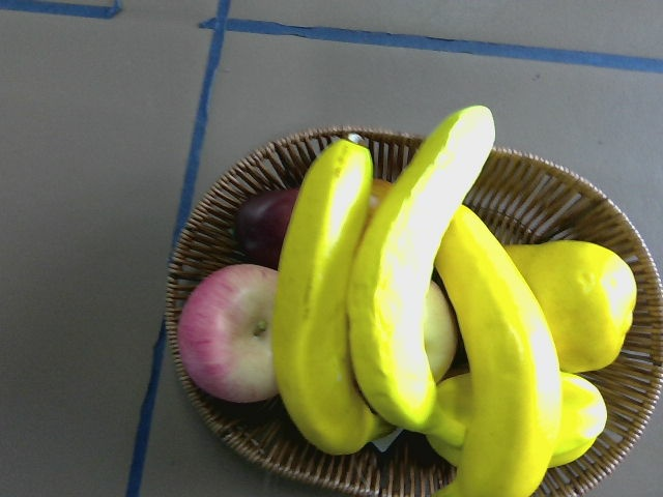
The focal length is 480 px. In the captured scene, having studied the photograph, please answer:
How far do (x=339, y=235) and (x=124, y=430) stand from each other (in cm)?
24.5

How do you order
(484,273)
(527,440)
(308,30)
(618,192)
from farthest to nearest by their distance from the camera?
(308,30) > (618,192) > (484,273) > (527,440)

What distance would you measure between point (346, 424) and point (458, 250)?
0.112 meters

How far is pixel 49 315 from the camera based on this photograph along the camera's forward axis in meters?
0.379

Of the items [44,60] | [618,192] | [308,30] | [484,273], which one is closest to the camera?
[484,273]

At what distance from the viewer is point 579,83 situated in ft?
1.121

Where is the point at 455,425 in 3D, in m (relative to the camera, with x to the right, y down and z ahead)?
(0.064, 0.094, 0.251)

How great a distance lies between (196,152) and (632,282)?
30.8 cm

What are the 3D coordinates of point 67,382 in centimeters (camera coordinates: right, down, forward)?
(-20.7, 10.6, 37.3)

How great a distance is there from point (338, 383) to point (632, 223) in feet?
0.778

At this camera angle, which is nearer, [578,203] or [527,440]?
[527,440]

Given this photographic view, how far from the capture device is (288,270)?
0.261m

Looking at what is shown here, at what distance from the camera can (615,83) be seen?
339mm

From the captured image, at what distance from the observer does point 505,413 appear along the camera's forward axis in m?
0.234

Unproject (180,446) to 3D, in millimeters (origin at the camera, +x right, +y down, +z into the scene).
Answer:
(-114, 150, 358)

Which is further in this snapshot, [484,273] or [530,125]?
[530,125]

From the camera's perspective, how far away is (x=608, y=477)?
1.058ft

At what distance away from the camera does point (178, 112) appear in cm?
37.6

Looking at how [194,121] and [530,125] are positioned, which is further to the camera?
[194,121]

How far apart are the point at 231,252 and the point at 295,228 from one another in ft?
0.313

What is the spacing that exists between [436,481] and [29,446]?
1.024ft

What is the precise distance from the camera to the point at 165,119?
0.377 metres

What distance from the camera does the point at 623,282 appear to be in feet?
0.867
